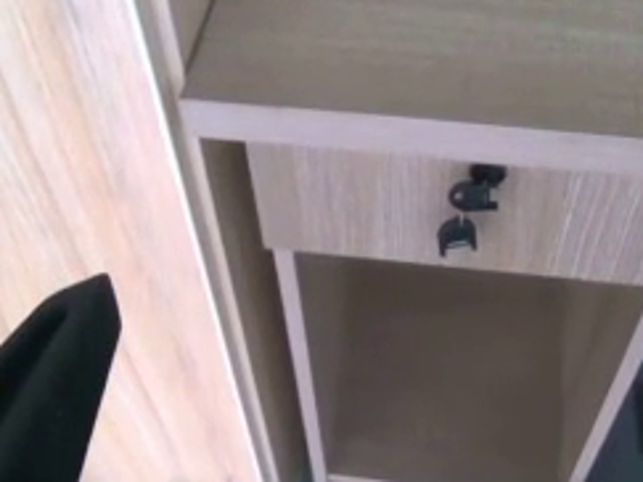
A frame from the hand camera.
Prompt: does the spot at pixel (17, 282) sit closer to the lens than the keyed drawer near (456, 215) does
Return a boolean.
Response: false

